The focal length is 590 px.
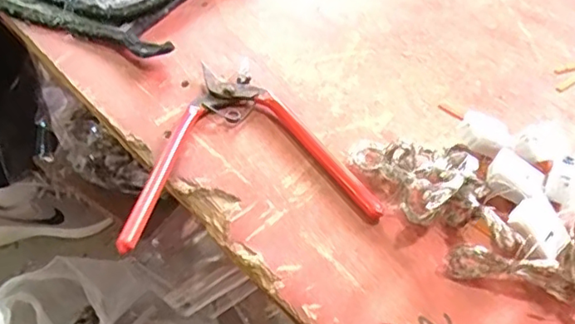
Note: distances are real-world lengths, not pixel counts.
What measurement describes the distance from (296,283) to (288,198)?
52 mm

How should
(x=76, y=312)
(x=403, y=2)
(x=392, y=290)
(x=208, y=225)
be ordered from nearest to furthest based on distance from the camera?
(x=392, y=290)
(x=208, y=225)
(x=403, y=2)
(x=76, y=312)

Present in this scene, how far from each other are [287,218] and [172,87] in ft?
0.430

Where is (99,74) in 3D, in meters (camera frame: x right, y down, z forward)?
(-0.125, -0.058, 0.389)

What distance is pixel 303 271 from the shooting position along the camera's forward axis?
0.283 m

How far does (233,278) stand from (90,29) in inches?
10.51

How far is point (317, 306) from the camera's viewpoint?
0.270 meters

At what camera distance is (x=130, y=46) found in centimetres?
39.7

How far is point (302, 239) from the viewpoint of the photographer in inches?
11.65

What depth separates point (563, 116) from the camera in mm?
351

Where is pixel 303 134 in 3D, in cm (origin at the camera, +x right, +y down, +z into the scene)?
(1.0, -1.6, 34.4)

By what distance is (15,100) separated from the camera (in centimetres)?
70.9

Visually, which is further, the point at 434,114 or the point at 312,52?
the point at 312,52

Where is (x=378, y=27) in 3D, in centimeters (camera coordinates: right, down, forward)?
(6.5, -9.7, 42.0)

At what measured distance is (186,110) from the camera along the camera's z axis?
361 mm

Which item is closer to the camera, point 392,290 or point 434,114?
point 392,290

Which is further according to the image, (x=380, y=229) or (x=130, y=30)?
(x=130, y=30)

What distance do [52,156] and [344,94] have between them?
50.3 centimetres

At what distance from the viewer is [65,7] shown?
433 millimetres

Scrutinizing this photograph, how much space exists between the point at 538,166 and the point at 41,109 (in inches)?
22.14

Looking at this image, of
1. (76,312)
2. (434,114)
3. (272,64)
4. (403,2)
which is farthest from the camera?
(76,312)

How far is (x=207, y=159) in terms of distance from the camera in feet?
1.100

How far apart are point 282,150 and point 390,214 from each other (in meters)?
0.075
